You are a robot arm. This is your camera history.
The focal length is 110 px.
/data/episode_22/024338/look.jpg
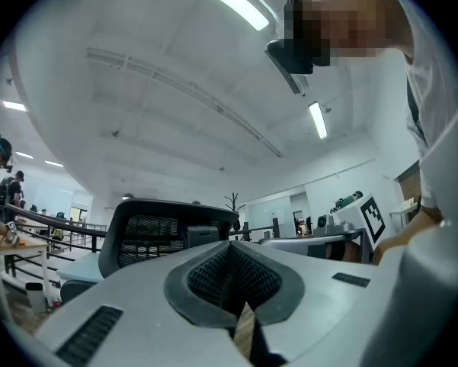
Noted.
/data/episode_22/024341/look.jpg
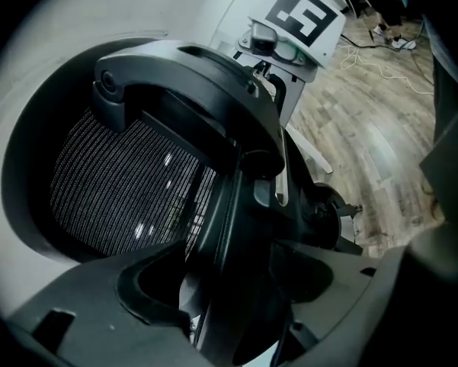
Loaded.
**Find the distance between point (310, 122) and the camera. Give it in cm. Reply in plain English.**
From the look of it, point (310, 122) is 153 cm from the camera.

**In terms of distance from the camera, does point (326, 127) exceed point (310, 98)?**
No

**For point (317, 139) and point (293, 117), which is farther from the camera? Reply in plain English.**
In this photo, of point (317, 139) and point (293, 117), the more distant one is point (293, 117).

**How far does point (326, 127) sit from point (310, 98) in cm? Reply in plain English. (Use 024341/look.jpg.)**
Point (310, 98) and point (326, 127) are 92 cm apart.

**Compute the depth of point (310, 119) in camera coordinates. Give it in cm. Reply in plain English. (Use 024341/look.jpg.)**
The depth of point (310, 119) is 155 cm.

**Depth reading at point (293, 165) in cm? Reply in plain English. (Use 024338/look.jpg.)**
Point (293, 165) is at a depth of 466 cm.

